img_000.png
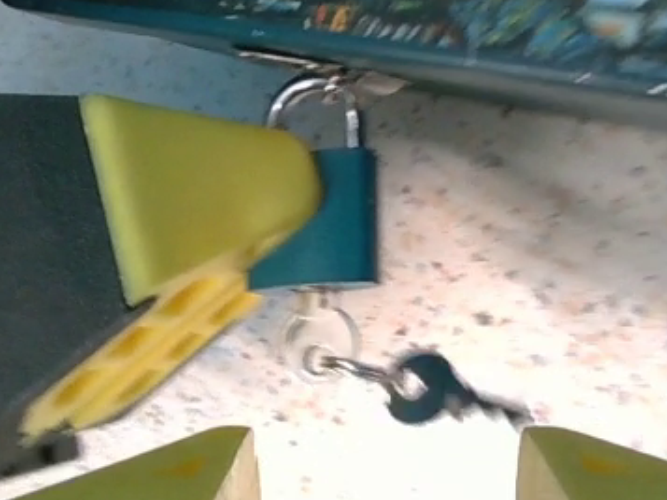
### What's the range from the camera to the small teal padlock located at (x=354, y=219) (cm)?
13.0 cm

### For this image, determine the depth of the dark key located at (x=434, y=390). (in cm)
17.8 cm

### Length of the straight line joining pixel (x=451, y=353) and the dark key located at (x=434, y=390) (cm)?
1.0 cm

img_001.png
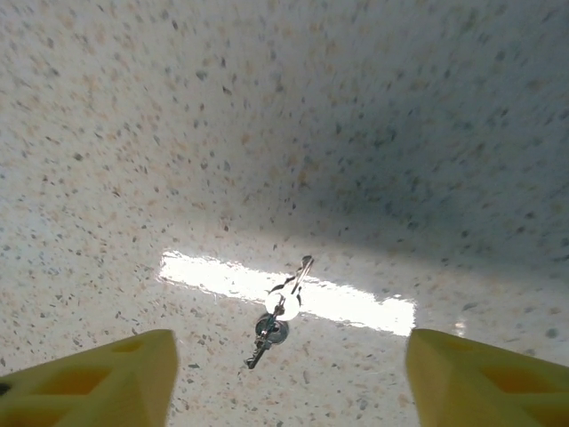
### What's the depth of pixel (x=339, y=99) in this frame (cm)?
12.3 cm

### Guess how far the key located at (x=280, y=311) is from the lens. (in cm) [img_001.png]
14.7 cm

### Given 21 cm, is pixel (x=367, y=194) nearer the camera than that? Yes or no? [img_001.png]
Yes

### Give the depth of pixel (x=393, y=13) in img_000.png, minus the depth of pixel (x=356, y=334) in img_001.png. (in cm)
-4.6 cm

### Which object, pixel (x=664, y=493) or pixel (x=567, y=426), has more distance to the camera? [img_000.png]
Pixel (x=567, y=426)

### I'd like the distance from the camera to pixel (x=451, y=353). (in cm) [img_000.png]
17.5 cm

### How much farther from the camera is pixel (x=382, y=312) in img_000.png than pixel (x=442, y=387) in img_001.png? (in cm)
11.4 cm

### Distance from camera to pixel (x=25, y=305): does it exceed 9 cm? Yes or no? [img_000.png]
Yes

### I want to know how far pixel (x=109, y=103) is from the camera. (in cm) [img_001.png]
14.6 cm

